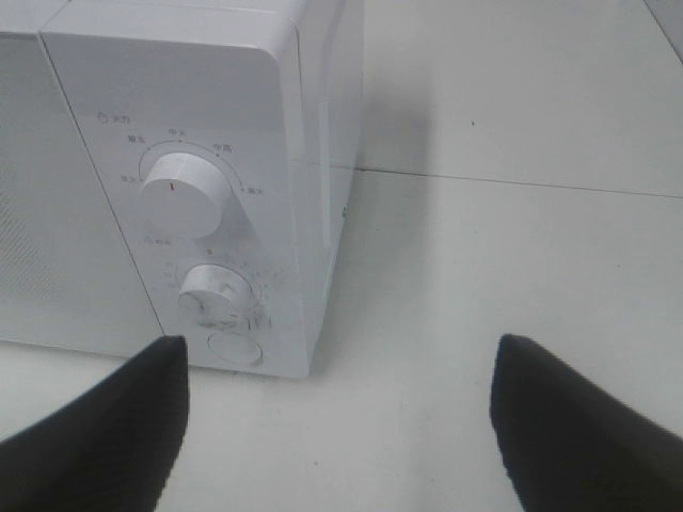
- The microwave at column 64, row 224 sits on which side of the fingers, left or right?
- Left
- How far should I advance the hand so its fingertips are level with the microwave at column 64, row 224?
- 17.0 cm
